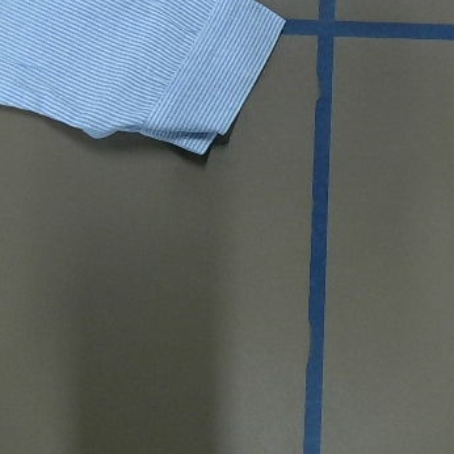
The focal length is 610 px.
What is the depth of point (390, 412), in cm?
36.2
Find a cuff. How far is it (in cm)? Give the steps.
Location: (201, 103)
Endpoints: (177, 144), (257, 4)
Size in the image = sqrt((257 - 177)^2 + (144 - 4)^2) = 161 px
True size ≈ 10.1 cm
Distance from the camera = focal length * true size / size in the image = 610 * 10.1 / 161 = 38.3 cm
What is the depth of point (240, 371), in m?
0.364
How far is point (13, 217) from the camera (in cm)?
37.0
